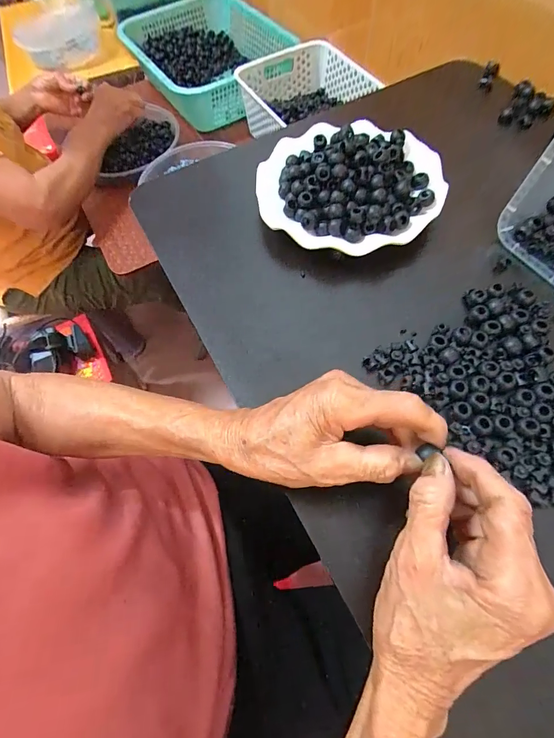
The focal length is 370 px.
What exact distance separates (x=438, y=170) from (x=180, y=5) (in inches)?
36.60

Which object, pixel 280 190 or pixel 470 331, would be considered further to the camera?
pixel 280 190

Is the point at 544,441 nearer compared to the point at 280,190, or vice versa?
the point at 544,441

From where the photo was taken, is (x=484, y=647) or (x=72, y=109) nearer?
(x=484, y=647)

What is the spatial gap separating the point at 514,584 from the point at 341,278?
0.295 m

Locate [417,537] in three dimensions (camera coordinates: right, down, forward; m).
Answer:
(0.071, 0.085, 0.189)

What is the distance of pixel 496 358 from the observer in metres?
0.293

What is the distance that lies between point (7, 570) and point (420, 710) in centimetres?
20.0

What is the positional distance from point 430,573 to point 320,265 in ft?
0.919

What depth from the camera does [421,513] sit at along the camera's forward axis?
7.58 inches

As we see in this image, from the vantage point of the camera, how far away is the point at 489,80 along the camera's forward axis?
46.9 centimetres

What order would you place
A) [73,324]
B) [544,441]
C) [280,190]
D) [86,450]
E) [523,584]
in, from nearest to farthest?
1. [523,584]
2. [544,441]
3. [86,450]
4. [280,190]
5. [73,324]

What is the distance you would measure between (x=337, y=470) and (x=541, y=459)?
0.512ft

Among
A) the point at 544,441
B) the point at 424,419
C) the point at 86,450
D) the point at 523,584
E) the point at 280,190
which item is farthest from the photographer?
the point at 280,190

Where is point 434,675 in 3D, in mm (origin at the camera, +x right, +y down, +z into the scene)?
(73, 142, 173)

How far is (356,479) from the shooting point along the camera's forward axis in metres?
0.215

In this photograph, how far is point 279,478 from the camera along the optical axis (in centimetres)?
22.4

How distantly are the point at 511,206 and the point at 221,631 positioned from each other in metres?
0.448

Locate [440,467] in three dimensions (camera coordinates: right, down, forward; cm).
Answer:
(8.8, 5.3, 20.0)

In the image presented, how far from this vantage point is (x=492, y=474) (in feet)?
0.623

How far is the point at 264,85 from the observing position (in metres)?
0.744

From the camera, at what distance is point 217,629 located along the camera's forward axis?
0.310 m

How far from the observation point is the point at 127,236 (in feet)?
2.399
